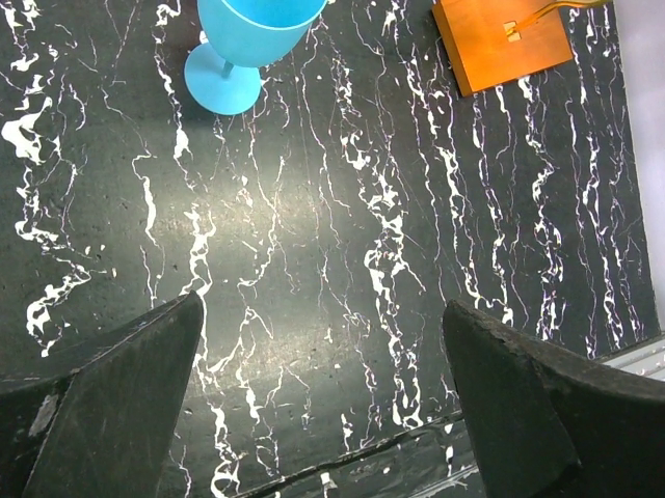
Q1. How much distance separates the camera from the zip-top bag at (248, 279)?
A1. I don't see any zip-top bag in this image.

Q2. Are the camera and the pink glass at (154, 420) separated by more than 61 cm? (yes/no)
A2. I can't find the pink glass in this picture.

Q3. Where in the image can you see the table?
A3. (322, 306)

